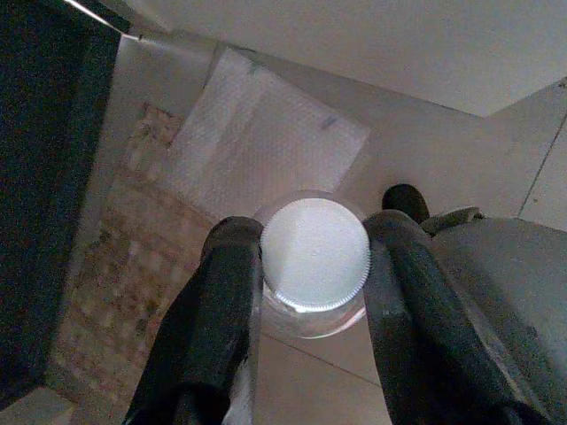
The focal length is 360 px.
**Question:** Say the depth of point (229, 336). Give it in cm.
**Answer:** approx. 5.9 centimeters

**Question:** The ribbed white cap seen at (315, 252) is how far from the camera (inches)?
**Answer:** approx. 3.5 inches

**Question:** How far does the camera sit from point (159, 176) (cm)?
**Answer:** approx. 68.3 centimeters

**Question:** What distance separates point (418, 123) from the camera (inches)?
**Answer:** approx. 22.4 inches

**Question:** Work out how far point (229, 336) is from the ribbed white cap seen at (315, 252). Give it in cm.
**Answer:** approx. 3.5 centimeters

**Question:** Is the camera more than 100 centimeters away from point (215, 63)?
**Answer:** no

